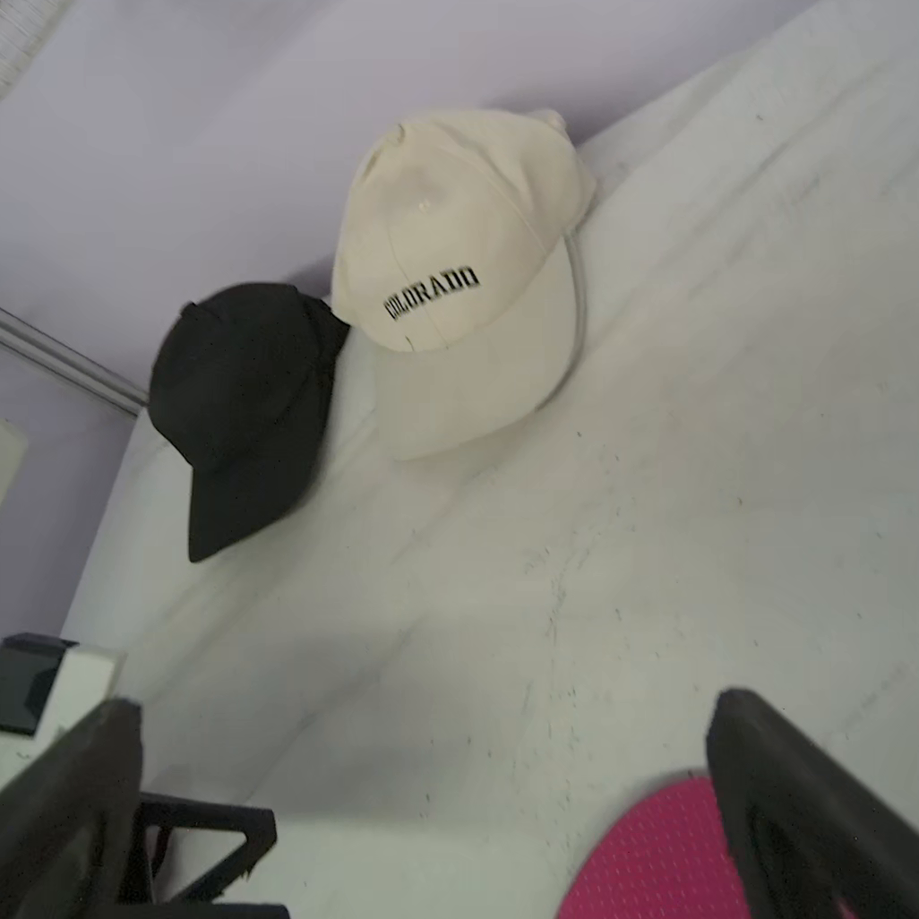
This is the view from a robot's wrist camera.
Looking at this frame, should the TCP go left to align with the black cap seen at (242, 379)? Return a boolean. true
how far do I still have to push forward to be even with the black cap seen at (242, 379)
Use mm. 395 mm
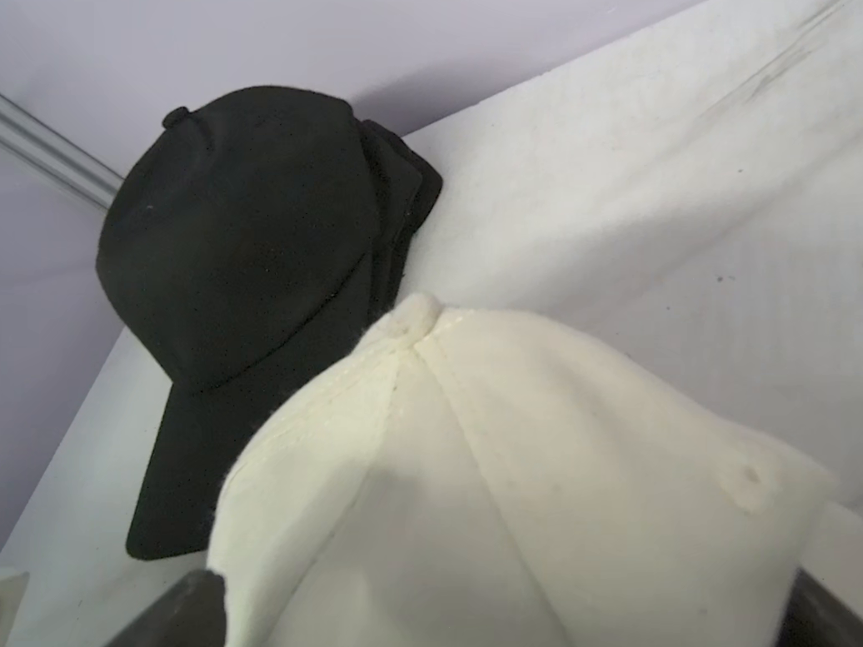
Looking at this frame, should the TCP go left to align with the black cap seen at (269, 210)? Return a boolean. true
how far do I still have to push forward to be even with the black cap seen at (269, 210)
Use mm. 183 mm
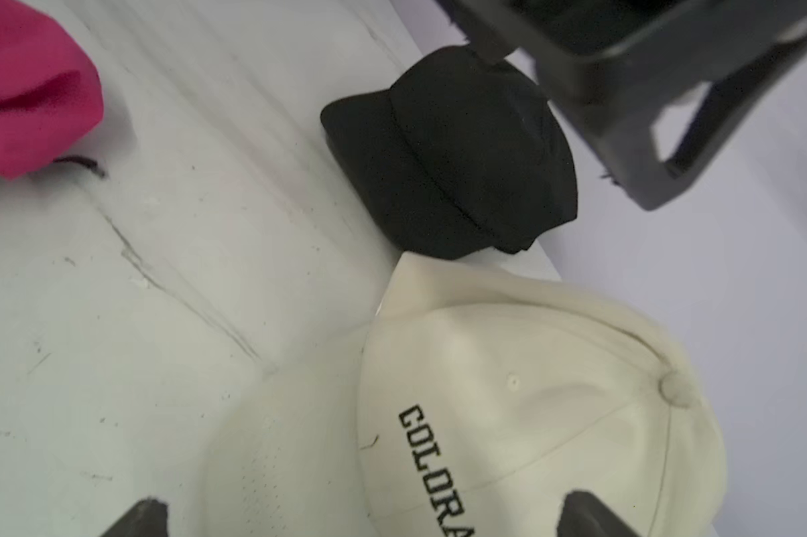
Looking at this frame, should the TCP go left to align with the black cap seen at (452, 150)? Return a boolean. false
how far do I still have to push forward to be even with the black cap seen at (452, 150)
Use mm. 325 mm
